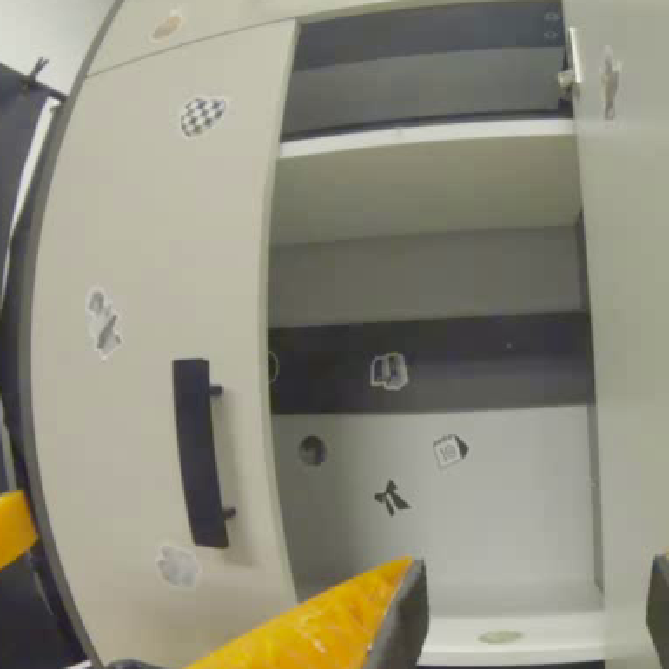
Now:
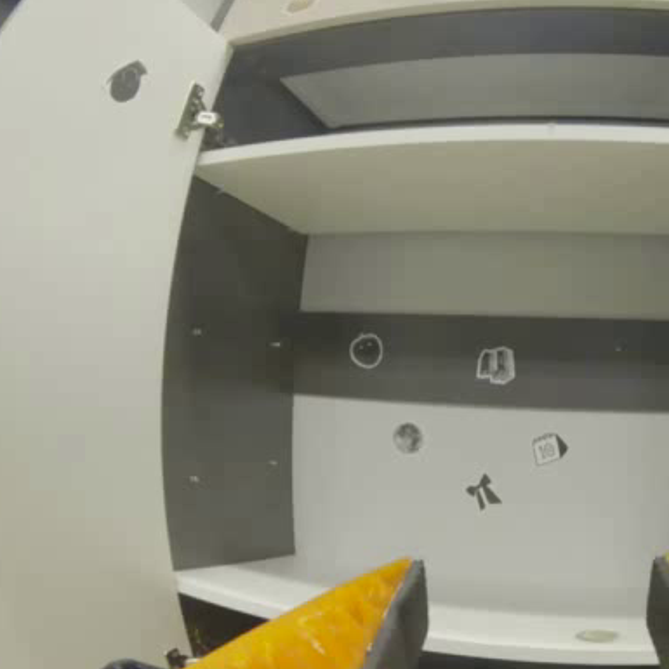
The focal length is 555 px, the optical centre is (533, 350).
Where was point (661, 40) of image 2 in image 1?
[519, 32]
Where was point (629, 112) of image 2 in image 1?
[498, 106]
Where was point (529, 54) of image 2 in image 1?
[391, 58]
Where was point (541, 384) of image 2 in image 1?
[436, 387]
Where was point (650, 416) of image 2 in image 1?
[547, 410]
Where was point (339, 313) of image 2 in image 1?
hidden
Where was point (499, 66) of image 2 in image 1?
[364, 72]
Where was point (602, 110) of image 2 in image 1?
[475, 107]
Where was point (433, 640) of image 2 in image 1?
hidden
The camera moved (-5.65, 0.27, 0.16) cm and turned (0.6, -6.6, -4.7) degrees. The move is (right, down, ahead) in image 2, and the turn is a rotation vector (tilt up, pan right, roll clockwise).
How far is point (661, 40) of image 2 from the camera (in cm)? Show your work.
Match in image 1: (519, 32)
Lens distortion: too large to triangulate
Depth by eye ≈ 44.7 cm
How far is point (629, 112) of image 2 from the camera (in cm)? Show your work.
Match in image 1: (498, 106)
Lens distortion: too large to triangulate
Depth by eye ≈ 62.7 cm
